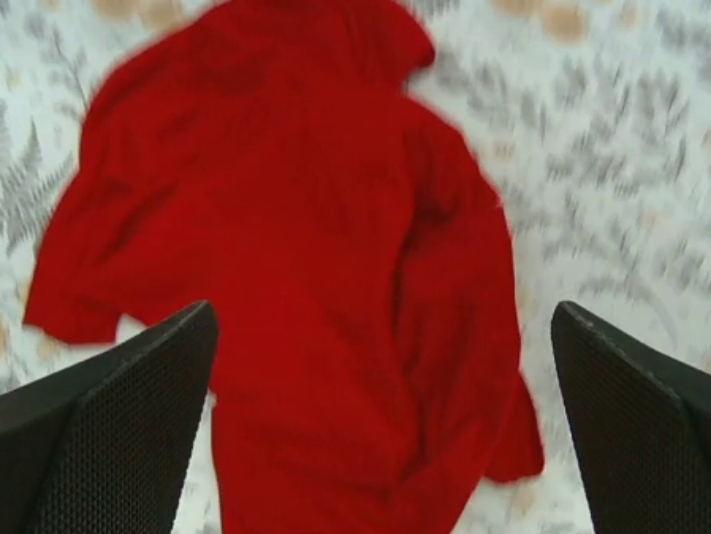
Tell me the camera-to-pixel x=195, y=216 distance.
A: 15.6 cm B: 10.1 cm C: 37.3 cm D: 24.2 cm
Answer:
C
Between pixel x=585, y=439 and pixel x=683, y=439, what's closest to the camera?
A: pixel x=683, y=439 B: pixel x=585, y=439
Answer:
A
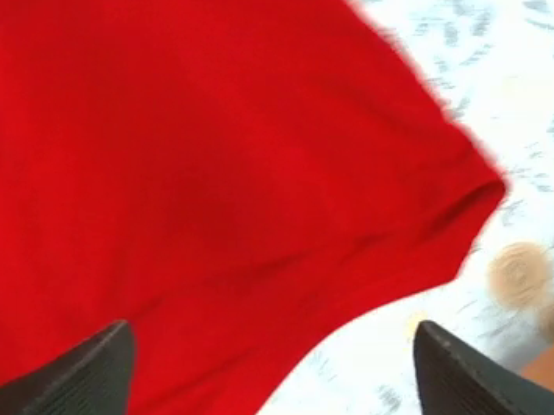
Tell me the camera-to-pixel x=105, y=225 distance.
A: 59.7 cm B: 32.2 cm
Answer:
B
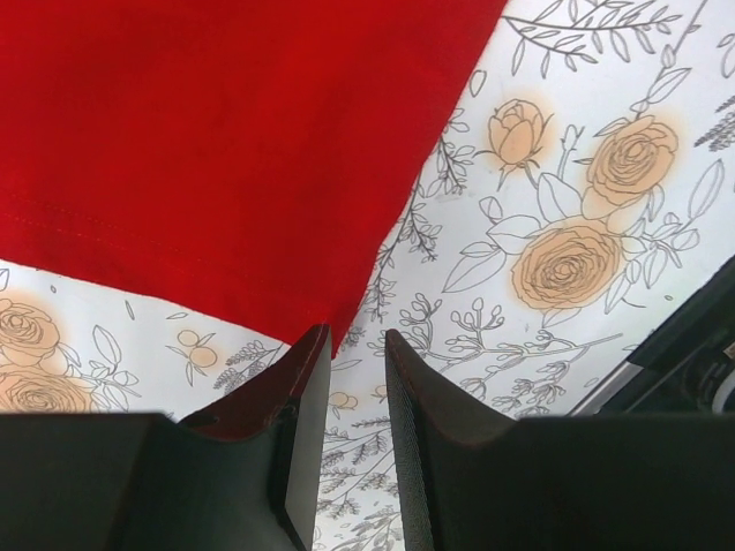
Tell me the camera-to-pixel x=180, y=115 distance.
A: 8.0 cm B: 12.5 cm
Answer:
B
